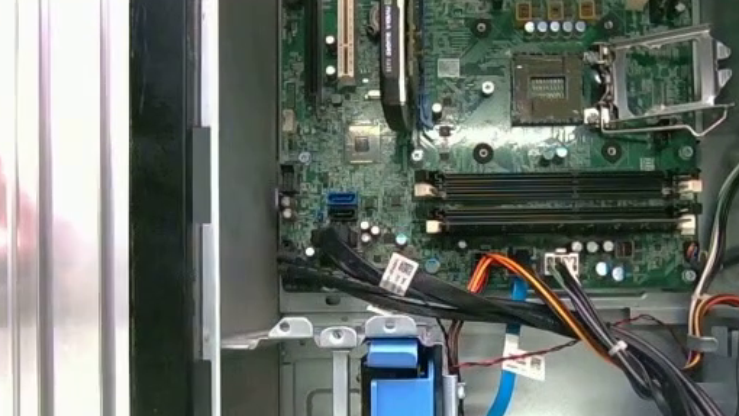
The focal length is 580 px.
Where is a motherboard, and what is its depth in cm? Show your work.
Pixel: (448, 135)
Endpoints: (281, 112), (671, 112)
Span in the image = 671 - 281 = 390 px
Real span ≈ 22.0 cm
Distance from the camera = focal length × real span / span in the image = 580 × 22.0 / 390 = 32.7 cm
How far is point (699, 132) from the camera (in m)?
0.324
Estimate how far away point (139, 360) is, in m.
0.180
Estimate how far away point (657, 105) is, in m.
0.320
